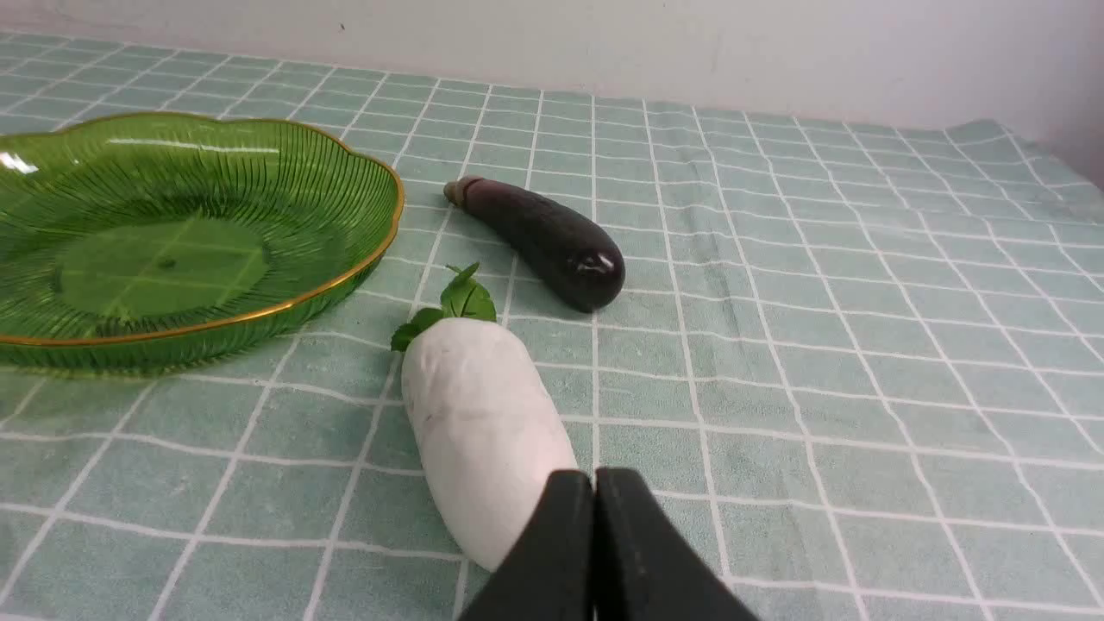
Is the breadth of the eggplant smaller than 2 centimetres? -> No
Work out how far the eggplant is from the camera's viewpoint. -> Around 43 centimetres
